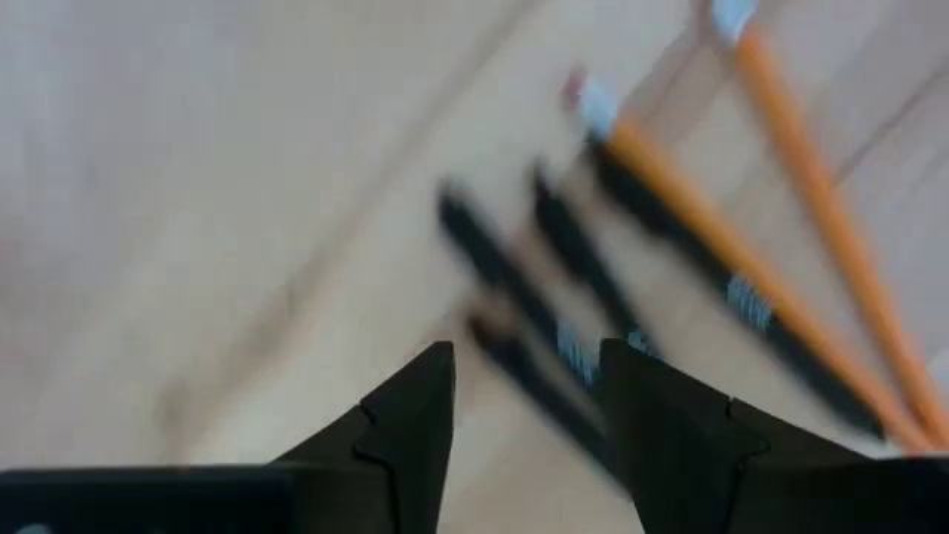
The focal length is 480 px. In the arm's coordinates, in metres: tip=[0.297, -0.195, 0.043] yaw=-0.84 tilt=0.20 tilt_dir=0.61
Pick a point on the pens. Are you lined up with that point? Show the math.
Pens: at (571, 349)
Where the gripper would land: (505, 307)
Offset right in the picture ≈ 0.022 m
Offset up in the picture ≈ -0.014 m
Picture right, in the arm's axes = (cos(yaw), sin(yaw)) = (cos(-0.84), sin(-0.84)) = (0.667, -0.745)
Picture up, in the arm's axes = (-sin(yaw), cos(yaw)) = (0.745, 0.667)
Move = offset right * picture right + offset up * picture up = 0.022 * (0.667, -0.745) + (-0.014) * (0.745, 0.667) = (0.004, -0.026) m
Goal = tip + move = (0.297, -0.195) + (0.004, -0.026) = (0.301, -0.221) m
Distance to move = sqrt(0.004^2 + (-0.026)^2) = 0.026 m
Lined up (within 0.02 m)? 0.026 >= 0.02, so no
